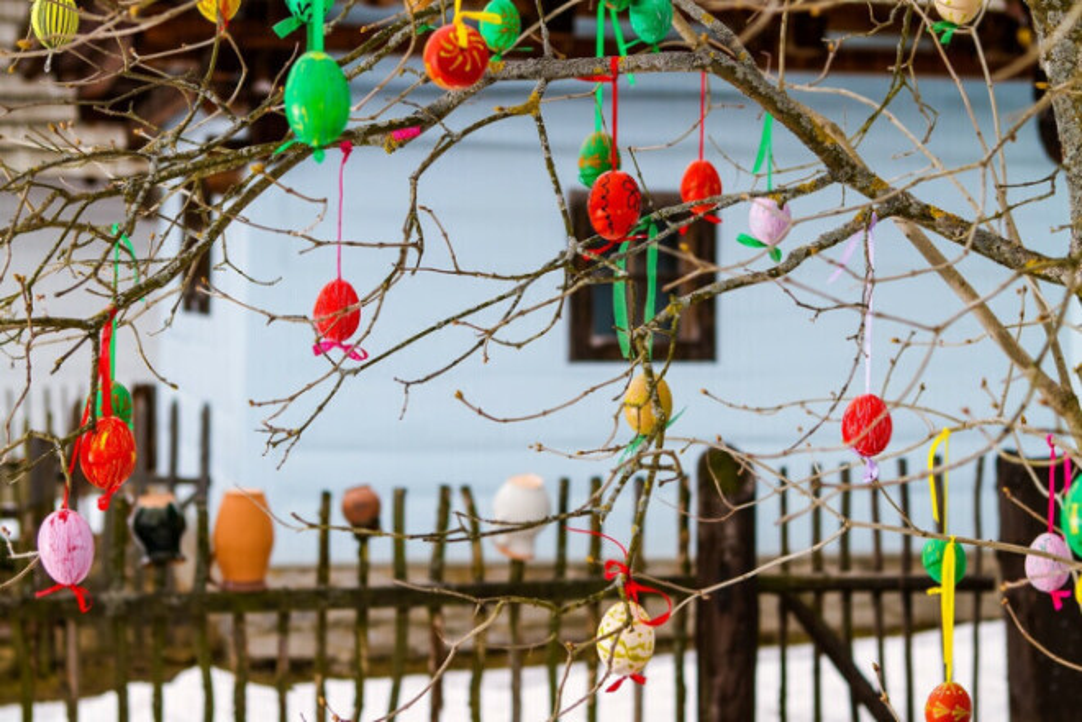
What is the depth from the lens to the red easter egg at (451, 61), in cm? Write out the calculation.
Edge pixels: (422, 55), (490, 55)
Physical span across the view ≈ 5.2 cm
Apparent span = 490 - 422 = 68 px
Focal length ≈ 2740 px
Depth = focal length × physical span / apparent span = 2740 × 5.2 / 68 = 209.5 cm
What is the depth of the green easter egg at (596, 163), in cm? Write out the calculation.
Edge pixels: (589, 134), (589, 188)
Physical span across the view ≈ 5.0 cm
Apparent span = 188 - 134 = 54 px
Depth = focal length × physical span / apparent span = 2740 × 5.0 / 54 = 253.7 cm
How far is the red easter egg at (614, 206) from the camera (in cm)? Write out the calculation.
Edge pixels: (614, 169), (614, 242)
Physical span across the view ≈ 6.2 cm
Apparent span = 242 - 169 = 73 px
Depth = focal length × physical span / apparent span = 2740 × 6.2 / 73 = 232.7 cm
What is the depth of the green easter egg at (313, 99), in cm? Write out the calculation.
Edge pixels: (318, 52), (318, 159)
Physical span across the view ≈ 7.9 cm
Apparent span = 159 - 52 = 107 px
Depth = focal length × physical span / apparent span = 2740 × 7.9 / 107 = 202.3 cm
